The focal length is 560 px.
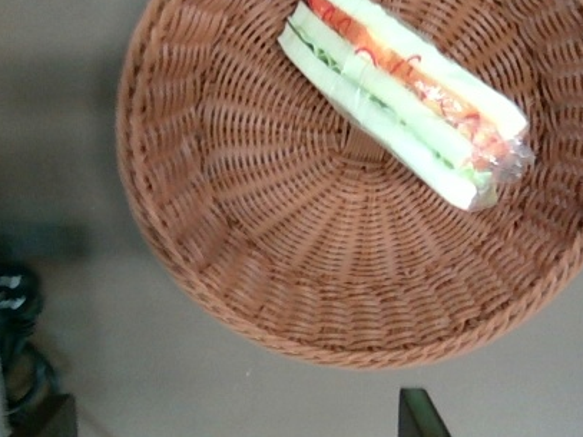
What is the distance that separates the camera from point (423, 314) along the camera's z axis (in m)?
0.374

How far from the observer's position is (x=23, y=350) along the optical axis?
43.7 cm

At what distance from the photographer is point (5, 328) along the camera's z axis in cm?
39.8

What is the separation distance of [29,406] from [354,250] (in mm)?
295

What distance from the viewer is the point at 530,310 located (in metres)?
0.343

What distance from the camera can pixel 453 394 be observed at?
0.443 metres

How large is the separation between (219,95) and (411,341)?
0.660 feet

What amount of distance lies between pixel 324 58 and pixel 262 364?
0.254 m

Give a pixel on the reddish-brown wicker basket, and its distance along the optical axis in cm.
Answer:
(228, 231), 38.1 cm

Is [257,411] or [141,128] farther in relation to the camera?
[257,411]

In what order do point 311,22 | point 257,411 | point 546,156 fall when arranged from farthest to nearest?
point 257,411 > point 546,156 > point 311,22

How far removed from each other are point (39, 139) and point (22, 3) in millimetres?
87

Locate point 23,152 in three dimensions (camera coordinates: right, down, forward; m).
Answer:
(-0.182, -0.045, 0.383)

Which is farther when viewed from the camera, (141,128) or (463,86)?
(141,128)

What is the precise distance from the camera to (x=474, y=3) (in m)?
0.314

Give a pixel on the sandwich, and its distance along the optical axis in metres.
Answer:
(406, 93), 0.254 metres

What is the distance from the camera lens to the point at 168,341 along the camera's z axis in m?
0.437

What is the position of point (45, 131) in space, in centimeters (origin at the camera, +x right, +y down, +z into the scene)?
(-16.4, -5.9, 37.6)

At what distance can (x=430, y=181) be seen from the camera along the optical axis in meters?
0.244
